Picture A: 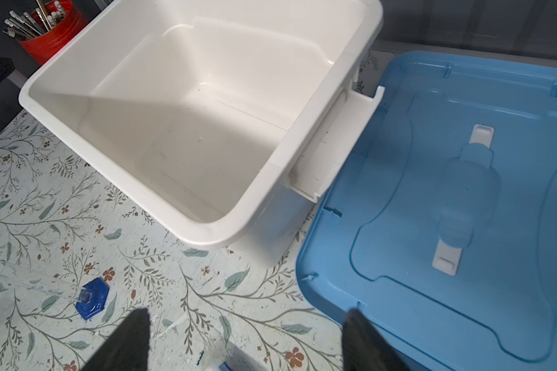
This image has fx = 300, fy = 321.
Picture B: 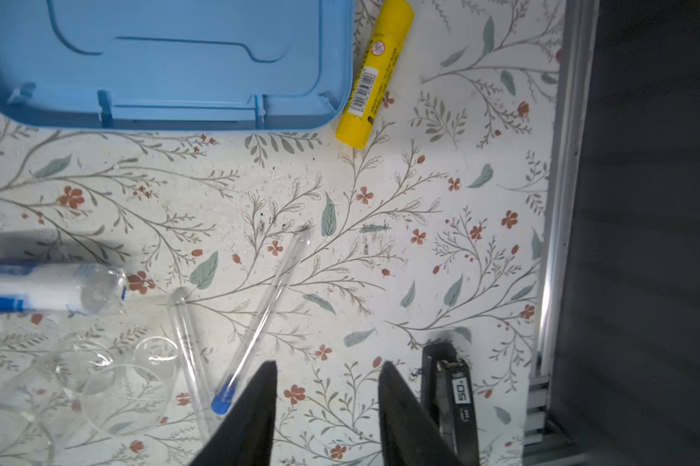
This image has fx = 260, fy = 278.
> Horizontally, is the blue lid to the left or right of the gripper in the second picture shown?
left
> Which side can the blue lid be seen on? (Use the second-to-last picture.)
right
